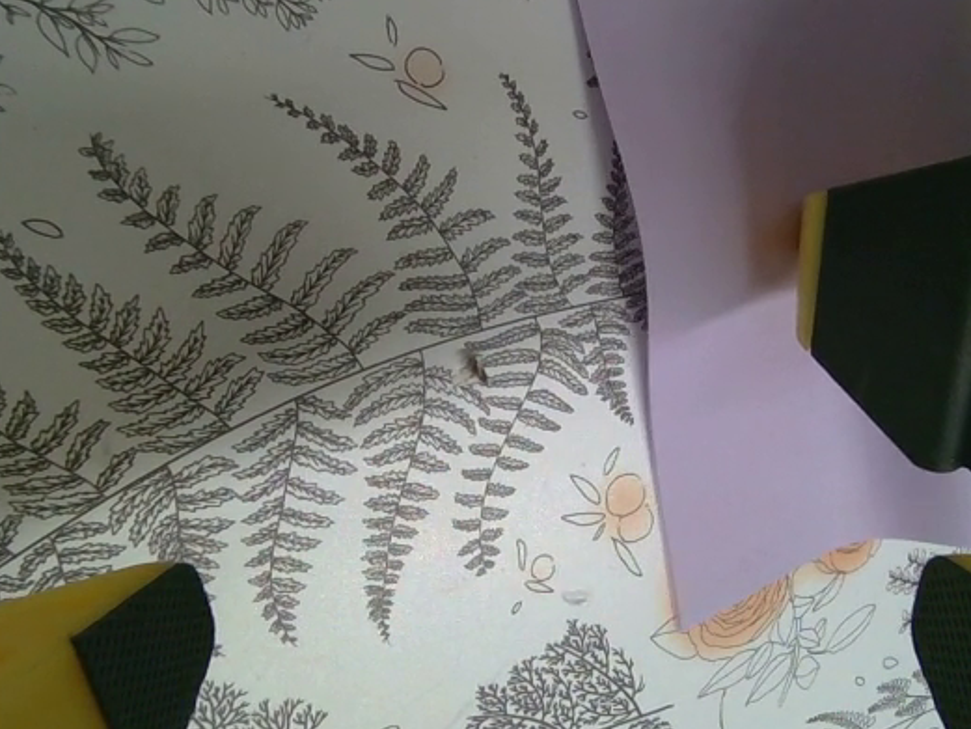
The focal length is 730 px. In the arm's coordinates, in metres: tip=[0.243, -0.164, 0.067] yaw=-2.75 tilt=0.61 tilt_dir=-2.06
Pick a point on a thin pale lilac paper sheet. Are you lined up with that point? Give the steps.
Thin pale lilac paper sheet: at (796, 36)
Where the gripper would land if it went straight down: (423, 485)
Gap right in the image ≈ 0.095 m
Gap up in the image ≈ 0.097 m
Image right, in the arm's axes = (cos(yaw), sin(yaw)) = (cos(-2.75), sin(-2.75)) = (-0.924, -0.382)
Image up, in the arm's axes = (-sin(yaw), cos(yaw)) = (0.382, -0.924)
Move = gap right × image right + gap up × image up = 0.095 × (-0.924, -0.382) + 0.097 × (0.382, -0.924) = (-0.051, -0.126) m
Target = tip + move = (0.243, -0.164) + (-0.051, -0.126) = (0.192, -0.290) m
Distance to move = √((-0.051)² + (-0.126)²) = 0.136 m
Lined up (within 0.02 m)? 0.136 ≥ 0.02, so no
